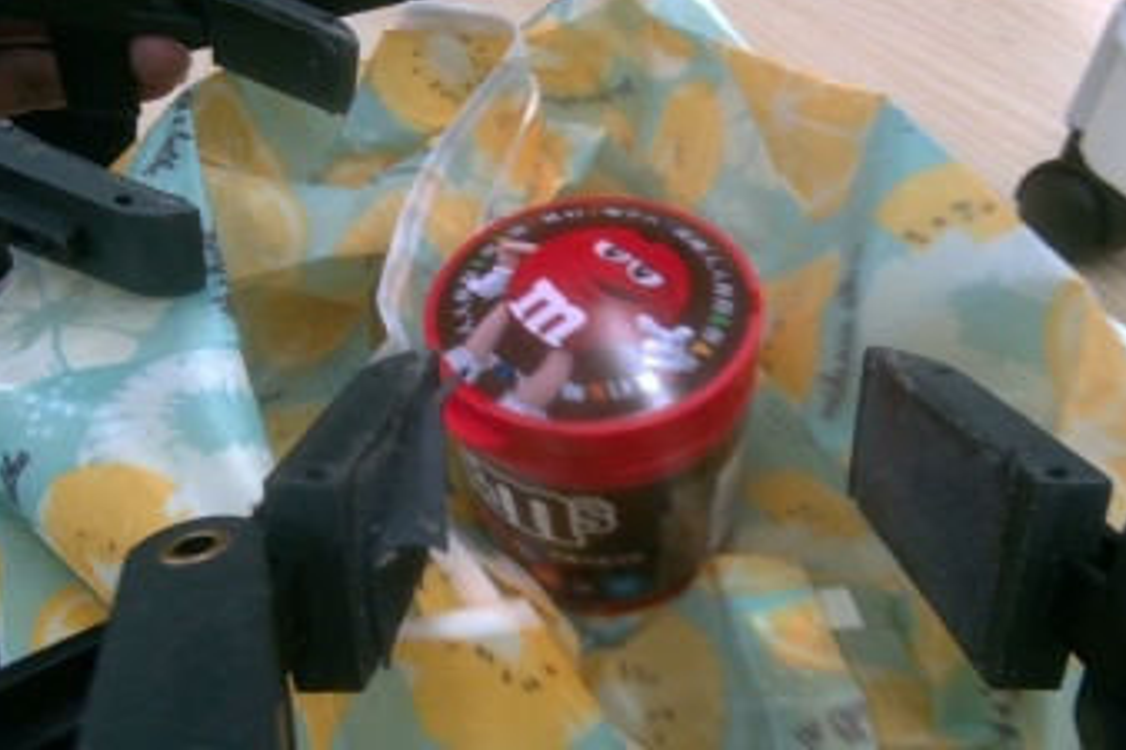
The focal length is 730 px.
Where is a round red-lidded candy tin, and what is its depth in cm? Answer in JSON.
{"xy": [594, 311], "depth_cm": 13.1}
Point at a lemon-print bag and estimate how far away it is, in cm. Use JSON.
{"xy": [121, 405], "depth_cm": 12.3}
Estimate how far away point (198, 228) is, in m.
0.134
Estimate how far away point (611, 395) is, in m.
0.120
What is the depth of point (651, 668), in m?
0.130
